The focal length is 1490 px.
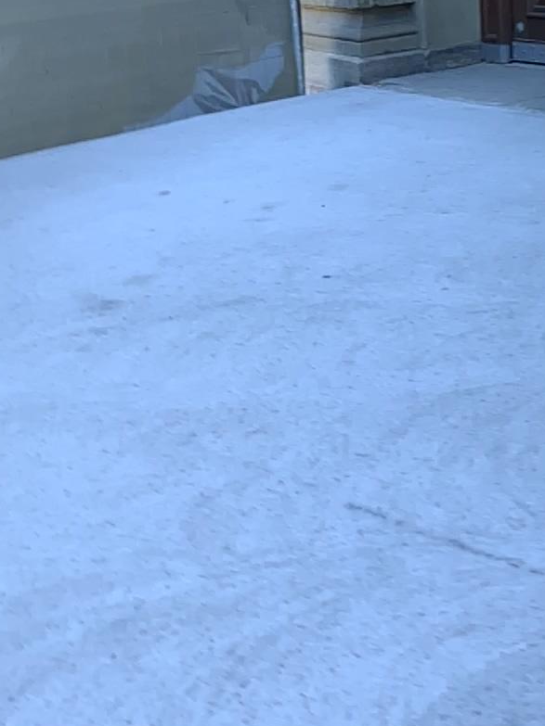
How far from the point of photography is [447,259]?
476 cm

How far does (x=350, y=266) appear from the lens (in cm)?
480

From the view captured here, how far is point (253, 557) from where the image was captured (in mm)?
3110

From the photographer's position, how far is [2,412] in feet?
13.0

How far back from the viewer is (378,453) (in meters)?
3.50

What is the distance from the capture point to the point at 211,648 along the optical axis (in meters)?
2.82
